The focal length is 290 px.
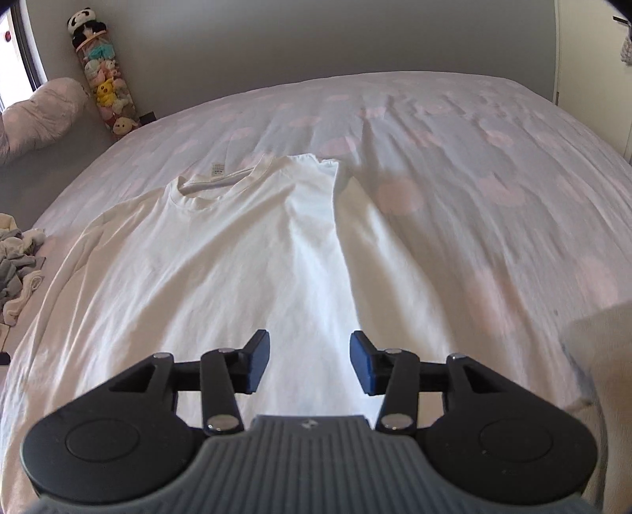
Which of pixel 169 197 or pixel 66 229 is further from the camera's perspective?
pixel 66 229

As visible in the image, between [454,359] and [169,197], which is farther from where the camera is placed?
[169,197]

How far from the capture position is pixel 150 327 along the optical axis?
0.274m

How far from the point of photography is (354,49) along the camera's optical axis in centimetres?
139.0

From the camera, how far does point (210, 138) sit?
64.1cm

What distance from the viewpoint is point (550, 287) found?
0.219 meters

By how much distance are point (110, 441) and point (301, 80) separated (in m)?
1.923

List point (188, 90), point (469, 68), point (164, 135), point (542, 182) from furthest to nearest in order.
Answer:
point (188, 90)
point (469, 68)
point (164, 135)
point (542, 182)

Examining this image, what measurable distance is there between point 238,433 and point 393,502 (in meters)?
0.034

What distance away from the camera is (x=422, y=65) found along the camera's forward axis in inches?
54.63

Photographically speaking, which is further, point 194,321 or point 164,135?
point 164,135

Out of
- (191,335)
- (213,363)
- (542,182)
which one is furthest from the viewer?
(542,182)

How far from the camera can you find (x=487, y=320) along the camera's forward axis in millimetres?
215

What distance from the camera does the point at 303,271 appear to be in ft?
0.953

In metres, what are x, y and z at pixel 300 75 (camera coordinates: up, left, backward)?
(1.162, 0.070, -1.541)

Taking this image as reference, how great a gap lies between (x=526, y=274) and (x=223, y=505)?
0.306 m

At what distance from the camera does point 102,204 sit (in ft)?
1.762

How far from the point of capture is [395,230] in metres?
0.309

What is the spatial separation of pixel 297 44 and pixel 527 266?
5.842 feet

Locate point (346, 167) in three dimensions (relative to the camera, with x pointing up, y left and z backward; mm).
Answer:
(138, -49, -402)

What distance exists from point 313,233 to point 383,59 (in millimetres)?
1666

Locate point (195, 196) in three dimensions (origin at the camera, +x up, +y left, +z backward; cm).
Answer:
(11.1, 18.7, -44.3)

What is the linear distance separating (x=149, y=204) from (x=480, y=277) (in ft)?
1.636
